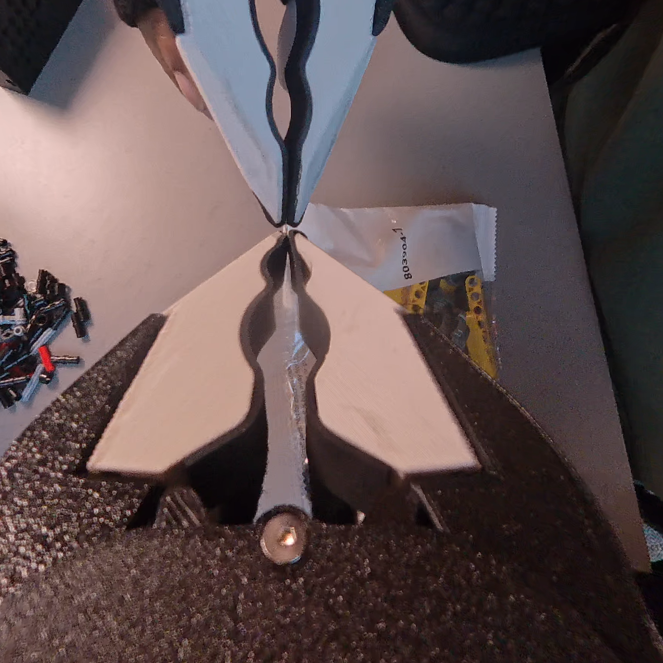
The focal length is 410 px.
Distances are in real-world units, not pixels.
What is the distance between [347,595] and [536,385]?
0.253 m

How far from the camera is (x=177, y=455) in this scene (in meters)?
0.067

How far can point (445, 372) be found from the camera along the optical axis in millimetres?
86

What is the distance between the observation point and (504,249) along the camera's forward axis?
0.907 feet

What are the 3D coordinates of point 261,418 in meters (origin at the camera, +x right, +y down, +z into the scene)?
(-0.015, 0.017, 0.084)

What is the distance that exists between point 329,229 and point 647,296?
186 millimetres

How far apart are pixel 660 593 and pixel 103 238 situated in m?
0.386

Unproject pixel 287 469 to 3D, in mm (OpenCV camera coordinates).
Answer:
(-28, 80, 255)

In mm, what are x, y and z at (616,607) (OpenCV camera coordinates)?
(34, 33, 58)

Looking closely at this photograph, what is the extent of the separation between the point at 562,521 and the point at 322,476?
1.50 inches

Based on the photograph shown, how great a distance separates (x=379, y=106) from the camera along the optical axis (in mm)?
275

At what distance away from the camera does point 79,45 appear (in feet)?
0.840

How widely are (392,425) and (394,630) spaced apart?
1.20 inches

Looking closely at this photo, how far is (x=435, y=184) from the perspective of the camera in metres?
0.275

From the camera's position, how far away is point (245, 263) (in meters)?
0.113

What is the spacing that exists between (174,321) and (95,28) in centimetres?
30.8

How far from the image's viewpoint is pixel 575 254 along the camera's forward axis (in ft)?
0.921

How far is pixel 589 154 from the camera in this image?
27.6 centimetres
